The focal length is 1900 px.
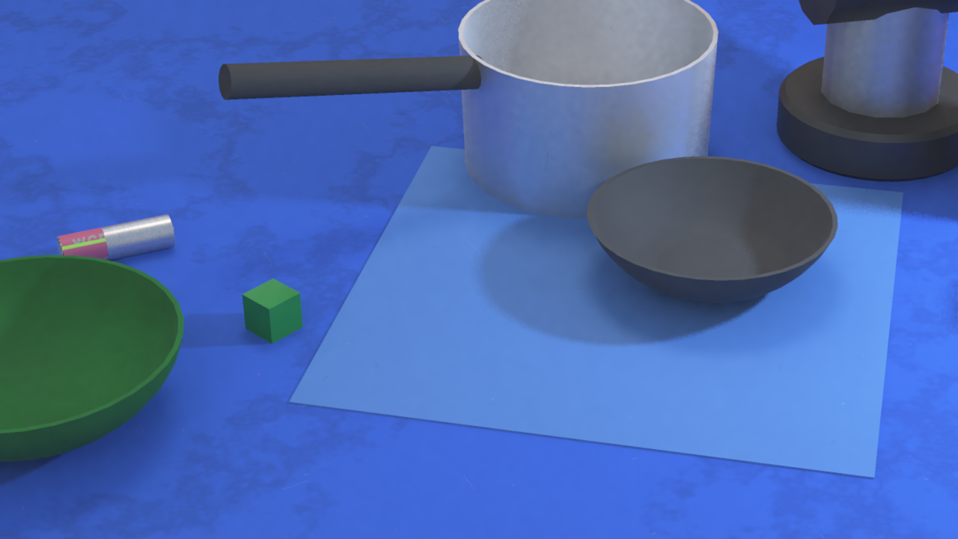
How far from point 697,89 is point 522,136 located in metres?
0.116

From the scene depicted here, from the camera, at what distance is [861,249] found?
1.186m

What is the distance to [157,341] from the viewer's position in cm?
106.5

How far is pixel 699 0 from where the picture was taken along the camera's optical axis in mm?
1523

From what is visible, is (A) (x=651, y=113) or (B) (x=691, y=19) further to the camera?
(B) (x=691, y=19)

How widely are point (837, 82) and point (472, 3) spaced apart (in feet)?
1.190

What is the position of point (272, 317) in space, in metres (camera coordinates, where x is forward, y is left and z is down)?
(1.099, 0.120, 0.027)

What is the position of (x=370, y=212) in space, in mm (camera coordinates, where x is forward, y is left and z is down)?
(1238, 71, -37)

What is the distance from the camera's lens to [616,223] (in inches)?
46.30

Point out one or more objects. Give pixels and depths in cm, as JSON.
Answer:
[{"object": "cube", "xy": [272, 311], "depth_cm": 109.7}, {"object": "bowl", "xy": [712, 227], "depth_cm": 120.0}]

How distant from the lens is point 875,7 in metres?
1.215

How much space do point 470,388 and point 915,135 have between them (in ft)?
1.233

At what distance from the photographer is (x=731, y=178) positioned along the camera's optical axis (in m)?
1.205

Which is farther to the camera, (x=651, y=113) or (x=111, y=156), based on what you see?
(x=111, y=156)

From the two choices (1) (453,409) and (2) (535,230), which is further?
(2) (535,230)

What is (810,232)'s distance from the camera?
1159 mm

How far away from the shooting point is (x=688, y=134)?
48.17 inches

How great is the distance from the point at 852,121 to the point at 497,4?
9.93 inches
